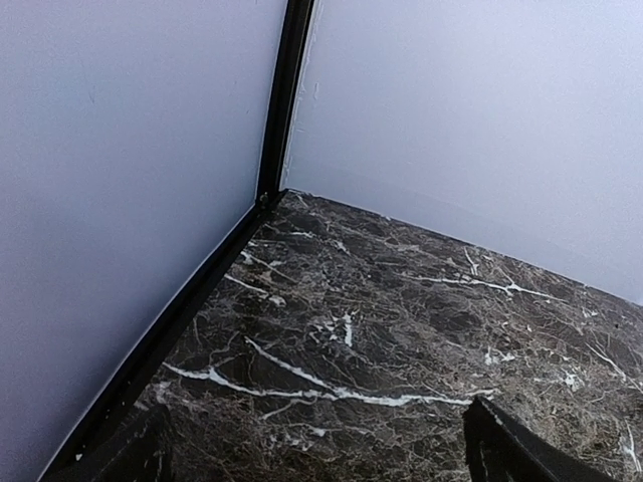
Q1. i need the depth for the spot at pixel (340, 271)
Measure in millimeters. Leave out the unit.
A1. 381

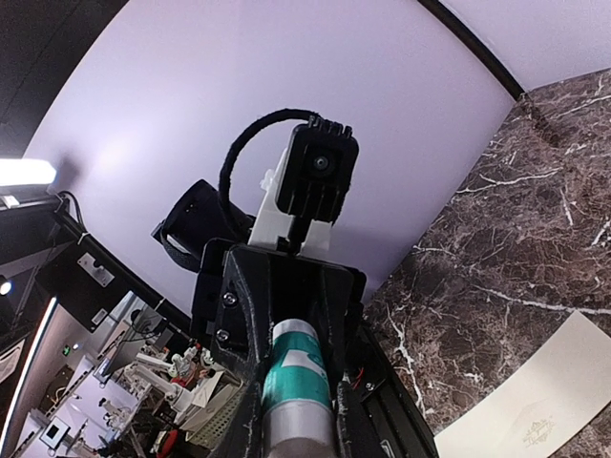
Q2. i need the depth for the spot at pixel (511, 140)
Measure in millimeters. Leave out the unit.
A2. 591

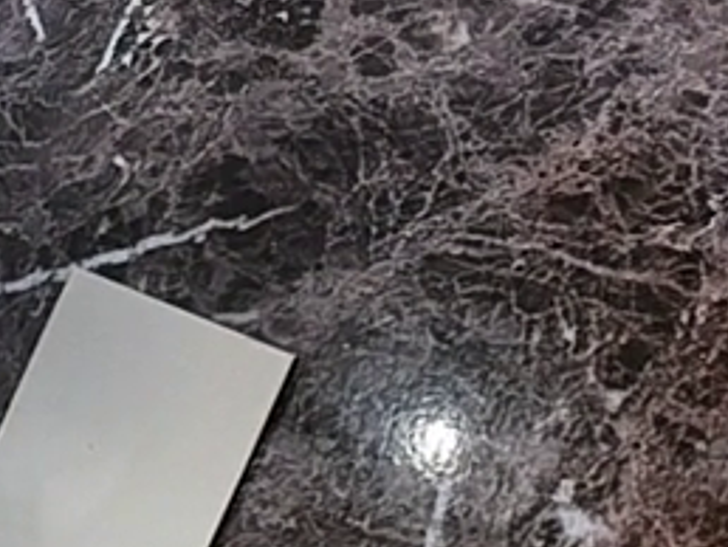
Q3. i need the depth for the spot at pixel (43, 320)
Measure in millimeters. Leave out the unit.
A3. 341

